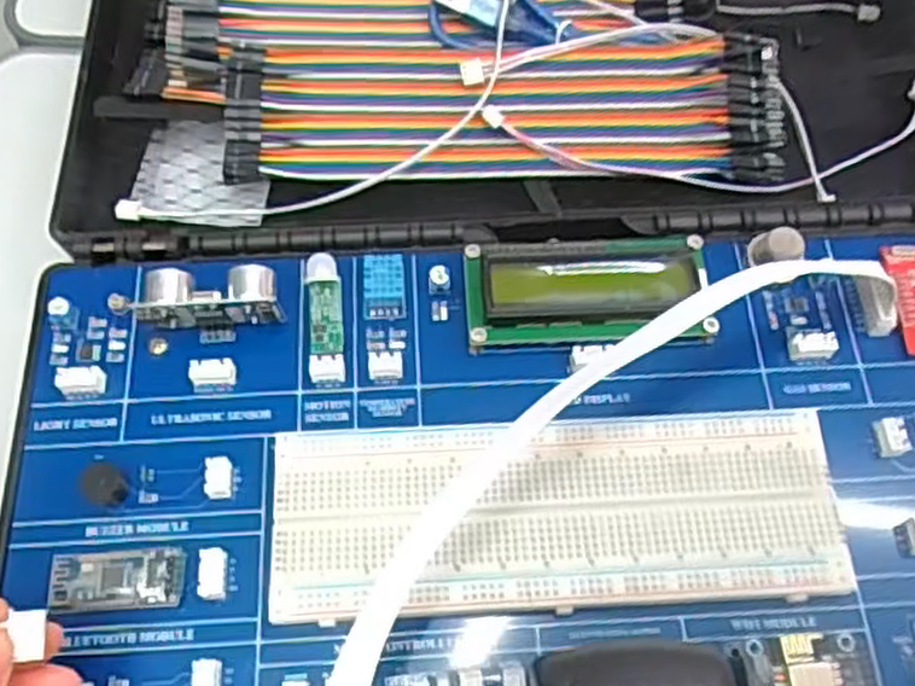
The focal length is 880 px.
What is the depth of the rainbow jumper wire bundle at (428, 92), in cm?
34.3
